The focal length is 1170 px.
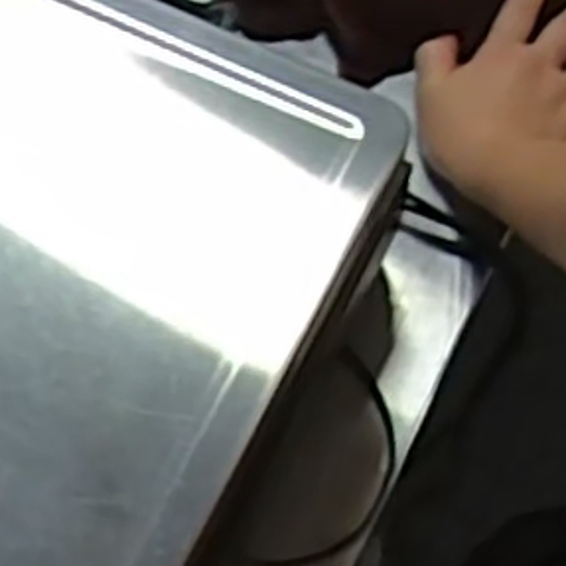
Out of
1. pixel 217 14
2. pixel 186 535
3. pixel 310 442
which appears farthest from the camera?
pixel 217 14

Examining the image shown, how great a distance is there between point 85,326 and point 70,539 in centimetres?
7.9

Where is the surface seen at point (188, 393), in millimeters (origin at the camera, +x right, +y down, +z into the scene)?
(-34, 39, 418)

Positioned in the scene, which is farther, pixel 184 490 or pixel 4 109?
pixel 4 109

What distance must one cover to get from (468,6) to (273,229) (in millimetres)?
169

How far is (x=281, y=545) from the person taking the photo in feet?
1.831

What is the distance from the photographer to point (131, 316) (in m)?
0.432

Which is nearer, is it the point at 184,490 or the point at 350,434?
the point at 184,490

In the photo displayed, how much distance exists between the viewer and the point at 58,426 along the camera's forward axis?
0.411m

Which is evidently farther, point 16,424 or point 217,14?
point 217,14

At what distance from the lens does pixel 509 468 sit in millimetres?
1229

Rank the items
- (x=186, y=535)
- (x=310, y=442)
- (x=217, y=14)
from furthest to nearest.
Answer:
(x=217, y=14) > (x=310, y=442) > (x=186, y=535)

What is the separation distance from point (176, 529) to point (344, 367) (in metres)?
0.203

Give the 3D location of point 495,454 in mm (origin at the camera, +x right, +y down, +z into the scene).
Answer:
(213, 172, 1209)

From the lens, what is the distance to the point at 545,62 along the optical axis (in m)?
0.644

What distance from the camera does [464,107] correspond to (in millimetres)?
611

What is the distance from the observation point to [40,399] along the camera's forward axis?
0.415 meters

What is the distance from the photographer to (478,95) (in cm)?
61.7

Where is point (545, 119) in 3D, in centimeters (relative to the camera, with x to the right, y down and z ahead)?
(13.6, -8.6, 62.4)

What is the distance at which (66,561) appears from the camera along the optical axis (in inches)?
15.39

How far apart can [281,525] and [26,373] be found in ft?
0.622

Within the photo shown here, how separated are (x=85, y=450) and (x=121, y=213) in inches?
12.11

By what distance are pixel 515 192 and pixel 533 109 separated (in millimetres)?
97
